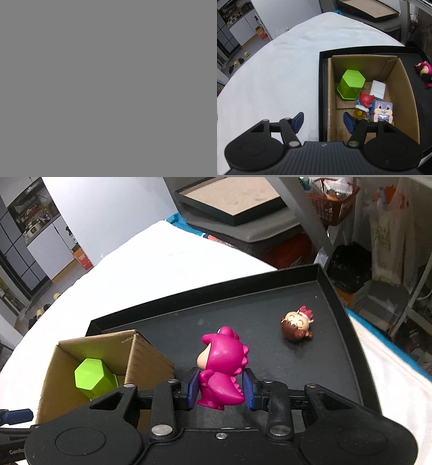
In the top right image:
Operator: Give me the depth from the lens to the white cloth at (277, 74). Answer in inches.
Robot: Around 14.3 in.
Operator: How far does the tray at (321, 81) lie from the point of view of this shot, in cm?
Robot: Around 28.0 cm.
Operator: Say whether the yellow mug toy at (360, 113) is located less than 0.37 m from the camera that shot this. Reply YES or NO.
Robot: YES.
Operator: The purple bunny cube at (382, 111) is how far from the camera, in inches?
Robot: Around 7.0 in.
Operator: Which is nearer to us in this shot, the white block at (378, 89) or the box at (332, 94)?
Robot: The box.
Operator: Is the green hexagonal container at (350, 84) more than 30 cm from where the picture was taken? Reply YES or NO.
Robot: NO.
